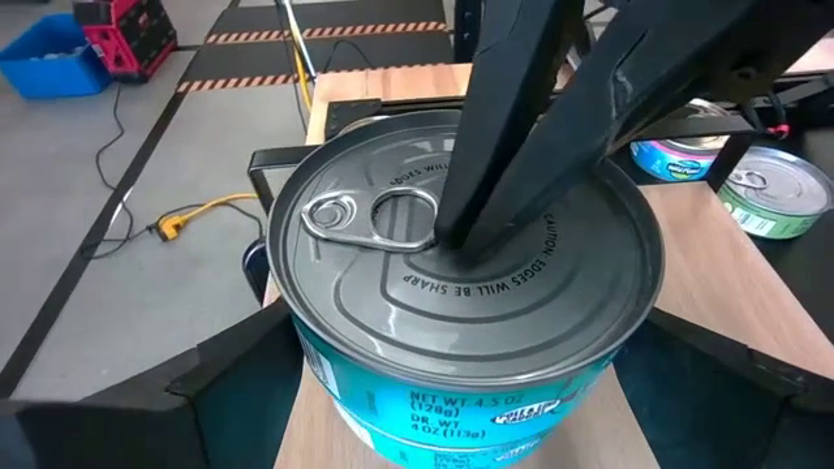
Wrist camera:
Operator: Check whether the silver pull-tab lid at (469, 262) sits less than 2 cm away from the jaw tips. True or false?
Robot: False
